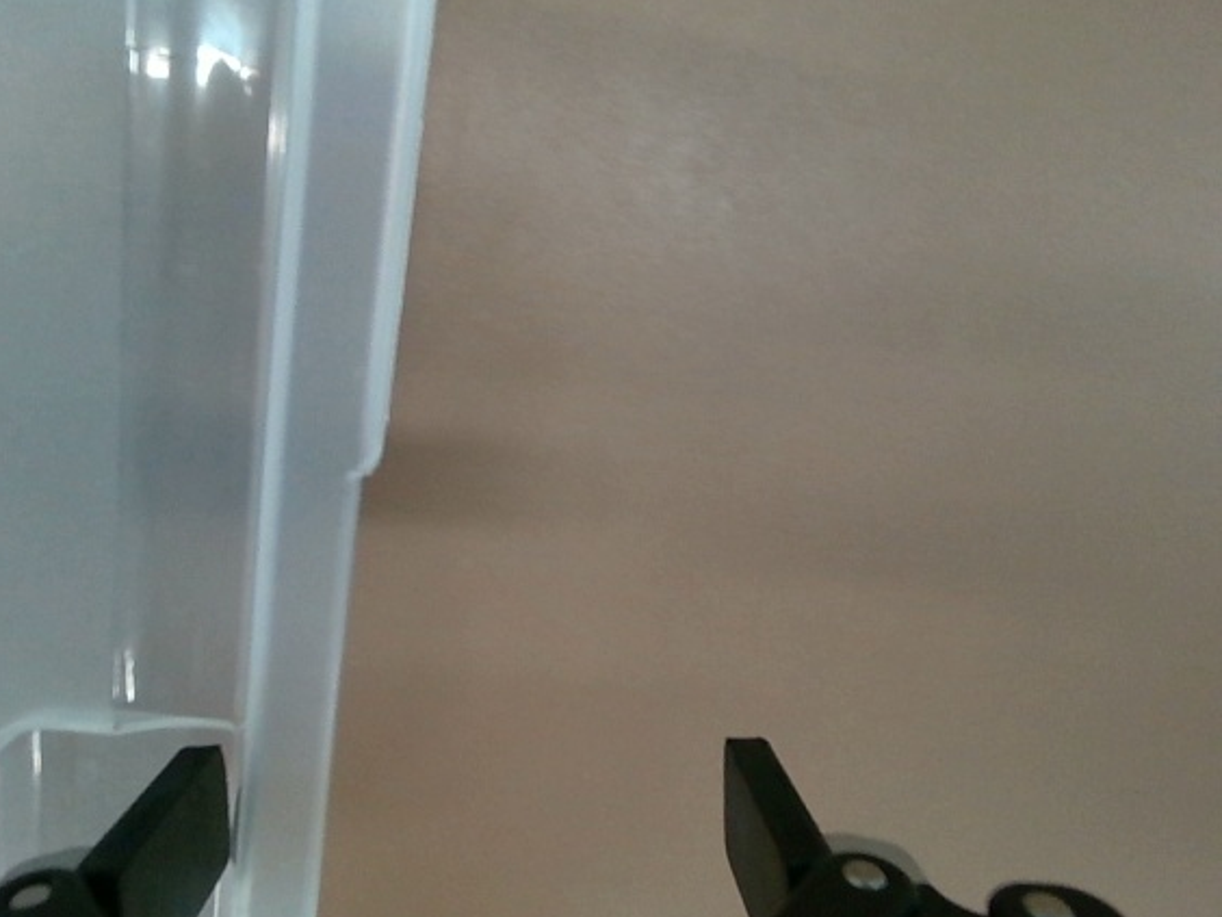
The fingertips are 16.0 cm off the tabletop.
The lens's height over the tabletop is 29.8 cm.
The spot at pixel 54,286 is 4.2 cm above the tabletop.
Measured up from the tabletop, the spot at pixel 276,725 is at 15.3 cm.
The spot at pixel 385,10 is 13.1 cm above the tabletop.
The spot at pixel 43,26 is 3.8 cm above the tabletop.
